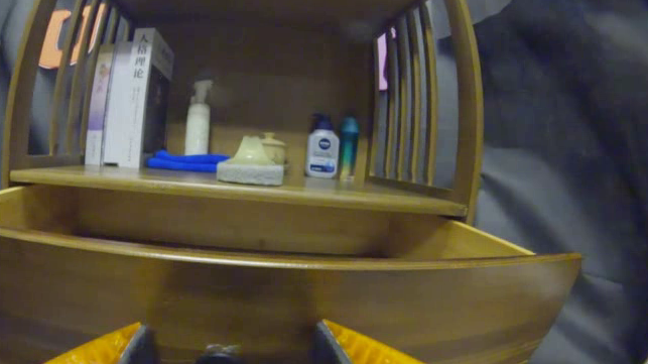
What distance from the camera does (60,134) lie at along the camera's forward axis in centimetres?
37.8

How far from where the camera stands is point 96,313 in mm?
113

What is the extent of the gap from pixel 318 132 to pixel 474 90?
35.6cm

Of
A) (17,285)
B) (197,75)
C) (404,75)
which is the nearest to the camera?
(17,285)

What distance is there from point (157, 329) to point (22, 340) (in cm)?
9.3

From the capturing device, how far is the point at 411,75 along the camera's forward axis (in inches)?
19.98

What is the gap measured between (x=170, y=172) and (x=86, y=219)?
161 millimetres

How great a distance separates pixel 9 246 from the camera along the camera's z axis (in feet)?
0.323

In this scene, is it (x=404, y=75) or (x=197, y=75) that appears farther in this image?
(x=197, y=75)

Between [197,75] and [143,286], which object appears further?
[197,75]

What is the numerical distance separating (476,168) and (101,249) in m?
0.374

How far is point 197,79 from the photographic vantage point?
0.613 metres

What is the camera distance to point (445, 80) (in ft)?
3.284

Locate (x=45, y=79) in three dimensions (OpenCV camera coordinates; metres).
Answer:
(-0.940, -0.459, 0.777)

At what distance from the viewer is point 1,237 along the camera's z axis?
0.318ft

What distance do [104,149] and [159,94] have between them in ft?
0.533

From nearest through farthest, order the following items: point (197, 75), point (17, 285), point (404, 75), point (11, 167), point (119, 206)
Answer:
point (17, 285)
point (11, 167)
point (119, 206)
point (404, 75)
point (197, 75)

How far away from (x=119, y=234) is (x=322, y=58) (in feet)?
1.864

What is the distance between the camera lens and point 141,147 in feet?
1.464

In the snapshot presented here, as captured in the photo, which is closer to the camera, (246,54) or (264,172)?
(264,172)

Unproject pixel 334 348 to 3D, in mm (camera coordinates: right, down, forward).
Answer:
(8, 77, 117)

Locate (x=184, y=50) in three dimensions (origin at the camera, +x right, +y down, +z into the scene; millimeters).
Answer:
(-278, -333, 601)

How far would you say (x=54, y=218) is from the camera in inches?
12.40
